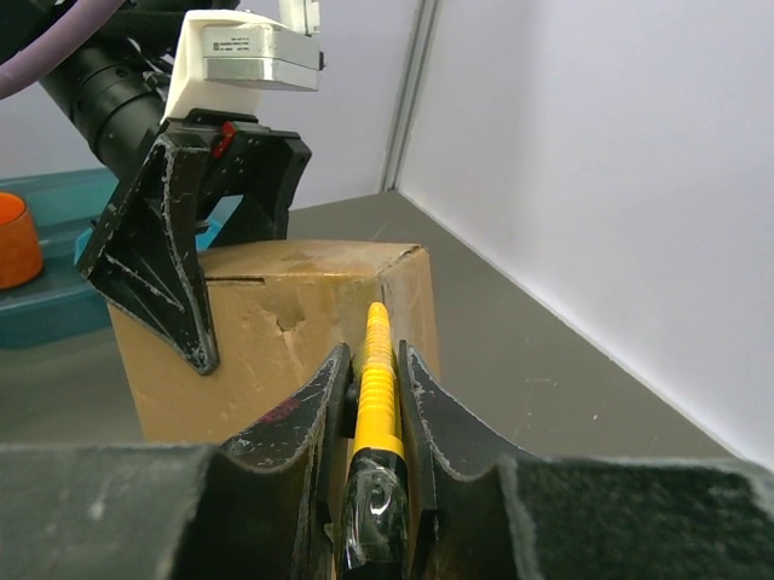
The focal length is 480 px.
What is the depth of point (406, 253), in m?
0.242
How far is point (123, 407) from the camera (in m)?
0.472
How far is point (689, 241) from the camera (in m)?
0.599
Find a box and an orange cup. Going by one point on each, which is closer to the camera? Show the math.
Box: pixel (288, 301), depth ≈ 22.5 cm
Orange cup: pixel (19, 248), depth ≈ 54.4 cm
Compare the depths: 22.5 < 54.4
Answer: box
